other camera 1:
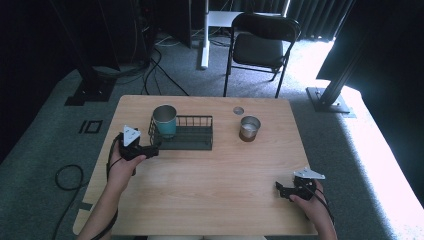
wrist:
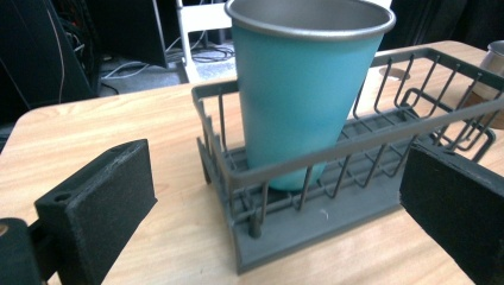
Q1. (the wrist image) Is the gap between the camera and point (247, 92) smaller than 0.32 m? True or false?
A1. True

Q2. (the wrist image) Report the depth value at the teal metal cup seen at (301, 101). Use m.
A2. The camera sees the teal metal cup seen at (301, 101) at a depth of 0.127 m.

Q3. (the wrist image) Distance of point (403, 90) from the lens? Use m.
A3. The camera sees point (403, 90) at a depth of 0.387 m.

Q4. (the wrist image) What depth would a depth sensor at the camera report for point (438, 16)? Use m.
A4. In camera coordinates, point (438, 16) has a depth of 1.242 m.

